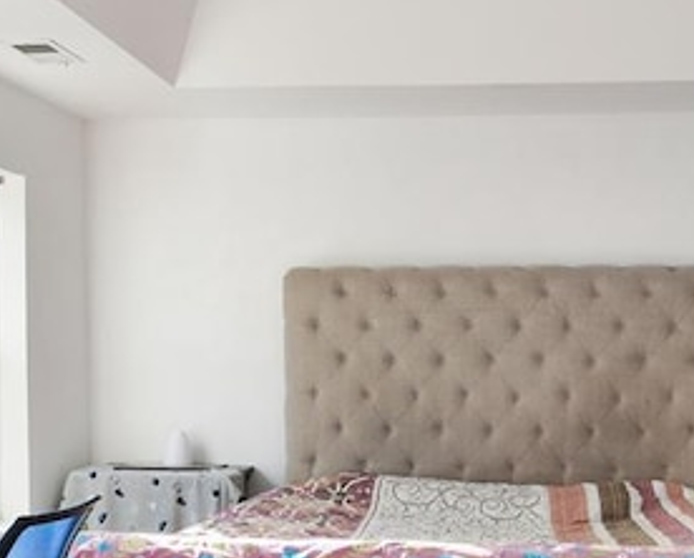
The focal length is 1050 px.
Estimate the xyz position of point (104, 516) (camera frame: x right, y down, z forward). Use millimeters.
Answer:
(-1084, 1066, 4704)

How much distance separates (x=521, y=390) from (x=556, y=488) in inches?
19.1

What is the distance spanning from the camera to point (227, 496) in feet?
15.2

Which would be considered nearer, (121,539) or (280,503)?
(121,539)

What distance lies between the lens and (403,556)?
7.97ft

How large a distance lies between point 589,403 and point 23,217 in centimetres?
254

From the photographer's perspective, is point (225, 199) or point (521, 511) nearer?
point (521, 511)

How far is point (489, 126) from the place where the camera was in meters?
4.90

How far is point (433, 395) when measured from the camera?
183 inches

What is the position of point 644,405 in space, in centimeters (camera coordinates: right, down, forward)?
(130, 55, 450)

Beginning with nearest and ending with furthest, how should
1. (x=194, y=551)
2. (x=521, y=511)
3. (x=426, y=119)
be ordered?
1. (x=194, y=551)
2. (x=521, y=511)
3. (x=426, y=119)

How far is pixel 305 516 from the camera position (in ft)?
13.3

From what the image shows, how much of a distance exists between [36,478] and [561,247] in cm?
253

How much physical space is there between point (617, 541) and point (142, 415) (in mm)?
2405

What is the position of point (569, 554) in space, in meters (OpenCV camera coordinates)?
(0.52, 0.64, 2.38)

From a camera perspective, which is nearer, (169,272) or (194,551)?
(194,551)

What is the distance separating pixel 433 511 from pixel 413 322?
0.91 m

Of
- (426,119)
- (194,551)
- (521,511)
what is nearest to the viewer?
(194,551)

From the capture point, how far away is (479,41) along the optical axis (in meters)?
4.29

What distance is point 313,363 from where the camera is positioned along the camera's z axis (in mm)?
4748

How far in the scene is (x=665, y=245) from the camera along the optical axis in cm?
471

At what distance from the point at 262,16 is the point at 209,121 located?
84 cm

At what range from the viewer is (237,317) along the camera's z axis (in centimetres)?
502
